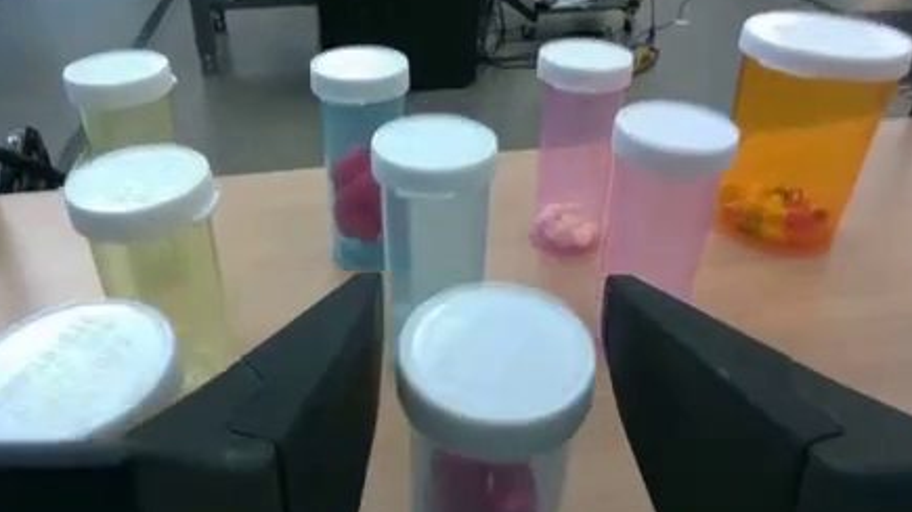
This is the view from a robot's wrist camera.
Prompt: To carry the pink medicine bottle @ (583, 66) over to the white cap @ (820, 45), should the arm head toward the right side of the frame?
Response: yes

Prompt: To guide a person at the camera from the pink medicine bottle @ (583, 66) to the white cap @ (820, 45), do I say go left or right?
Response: right

